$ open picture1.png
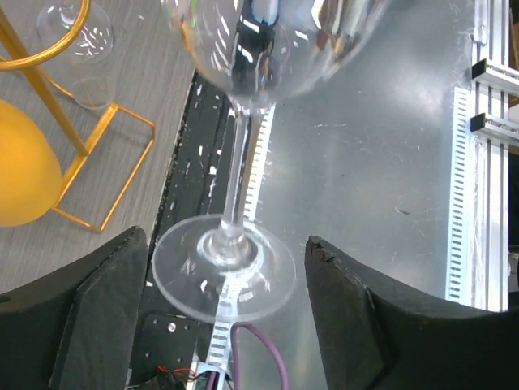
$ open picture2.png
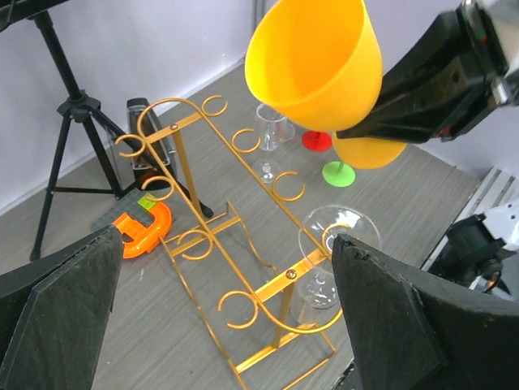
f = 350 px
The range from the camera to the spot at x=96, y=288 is 11.5 centimeters.
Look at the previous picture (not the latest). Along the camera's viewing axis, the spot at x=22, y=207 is 23.7 centimeters out.
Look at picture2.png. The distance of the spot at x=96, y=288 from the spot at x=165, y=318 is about 53.9 centimeters.
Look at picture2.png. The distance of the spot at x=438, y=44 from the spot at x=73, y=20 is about 65.7 centimeters.
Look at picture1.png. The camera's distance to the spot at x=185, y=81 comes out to 51.6 centimeters.
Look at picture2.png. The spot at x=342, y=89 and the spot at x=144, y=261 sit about 56.7 centimeters from each other.
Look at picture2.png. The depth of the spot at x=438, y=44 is 25.8 centimeters.
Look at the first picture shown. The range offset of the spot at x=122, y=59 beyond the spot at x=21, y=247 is 8.5 centimeters.
